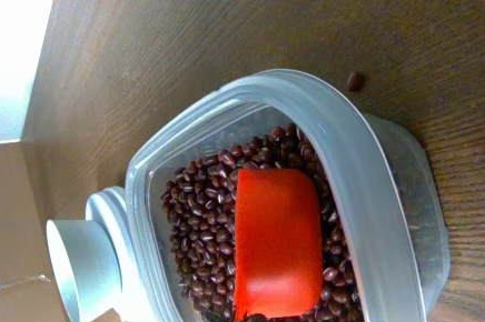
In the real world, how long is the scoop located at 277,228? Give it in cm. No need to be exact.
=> Somewhere around 5 centimeters.
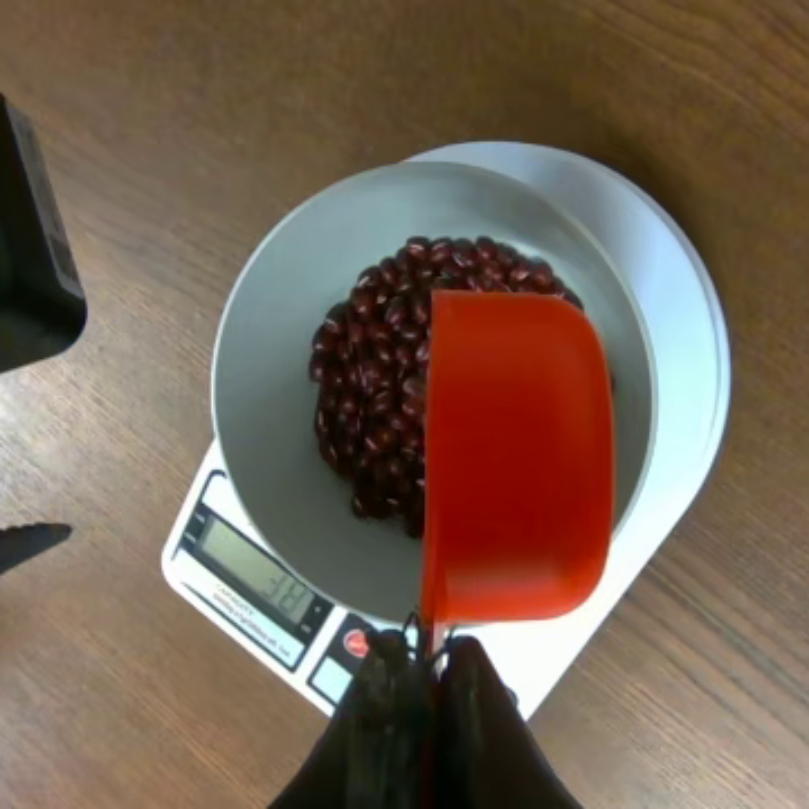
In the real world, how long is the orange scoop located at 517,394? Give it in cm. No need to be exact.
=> Somewhere around 5 centimeters.
